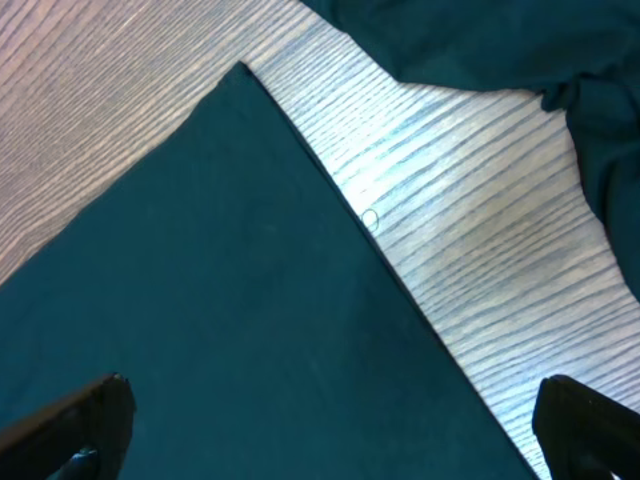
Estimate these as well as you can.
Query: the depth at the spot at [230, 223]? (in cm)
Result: The spot at [230, 223] sits about 30.3 centimeters away.
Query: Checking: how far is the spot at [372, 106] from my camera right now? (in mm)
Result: The spot at [372, 106] sits about 271 millimeters away.
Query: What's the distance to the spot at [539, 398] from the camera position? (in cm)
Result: The spot at [539, 398] sits about 9.3 centimeters away.
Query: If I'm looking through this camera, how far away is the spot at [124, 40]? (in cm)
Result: Its depth is about 30.7 centimeters.
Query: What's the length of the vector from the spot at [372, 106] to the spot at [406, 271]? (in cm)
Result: Looks like 10.8 centimeters.
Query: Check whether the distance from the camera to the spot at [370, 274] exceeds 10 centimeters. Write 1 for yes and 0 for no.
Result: 1
